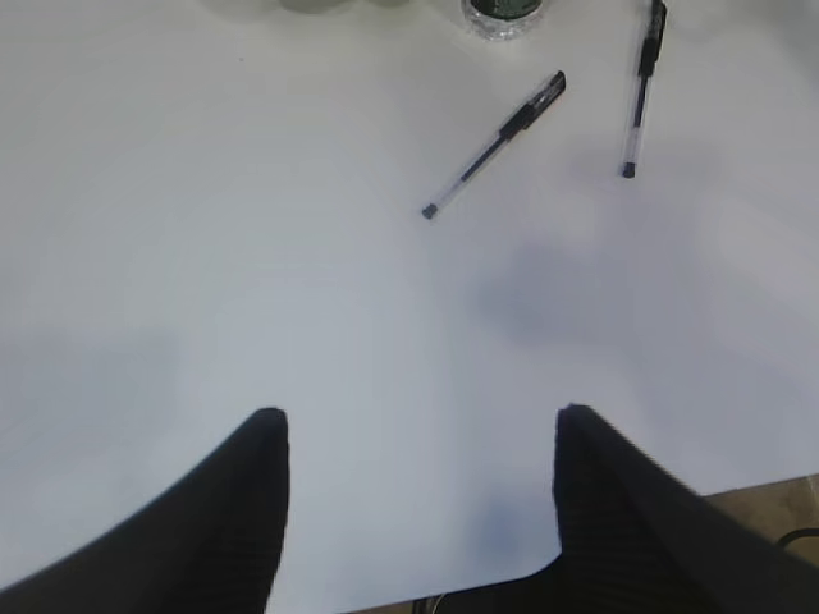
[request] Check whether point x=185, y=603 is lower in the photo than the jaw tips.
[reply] Yes.
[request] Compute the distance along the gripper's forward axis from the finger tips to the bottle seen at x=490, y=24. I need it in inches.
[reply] About 15.5 in along the axis.
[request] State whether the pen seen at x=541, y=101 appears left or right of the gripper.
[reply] Right.
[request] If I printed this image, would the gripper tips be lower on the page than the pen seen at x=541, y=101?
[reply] Yes.
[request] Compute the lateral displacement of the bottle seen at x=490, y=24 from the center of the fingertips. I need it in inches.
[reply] 2.1 in to the right.
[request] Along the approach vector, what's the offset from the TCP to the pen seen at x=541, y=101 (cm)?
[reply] 37.1 cm ahead.
